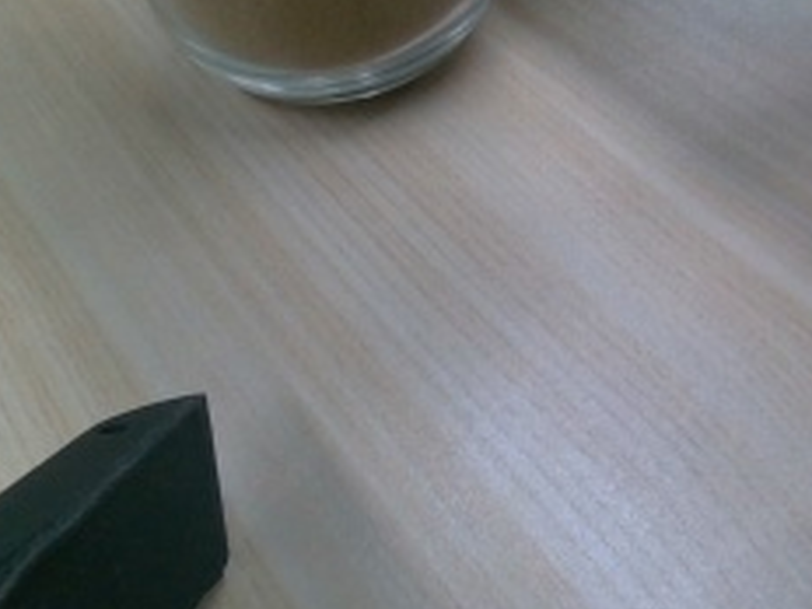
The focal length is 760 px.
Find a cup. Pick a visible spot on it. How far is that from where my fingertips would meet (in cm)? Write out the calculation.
Where the fingertips would meet: at (580, 418), depth: about 11.2 cm
Cup: at (316, 29), depth: about 10.9 cm
Forward = object depth - fingertip depth = 10.9 - 11.2 = -0.3 cm
Right of the fingertips: about -3.8 cm
Down from the fingertips: about -5.6 cm
Distance = sqrt(forward^2 + right^2 + down^2) = sqrt((-0.3)^2 + (-3.8)^2 + (-5.6)^2) = 6.8 cm
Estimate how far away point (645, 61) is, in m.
0.132
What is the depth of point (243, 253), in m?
0.114
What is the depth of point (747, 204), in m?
0.118
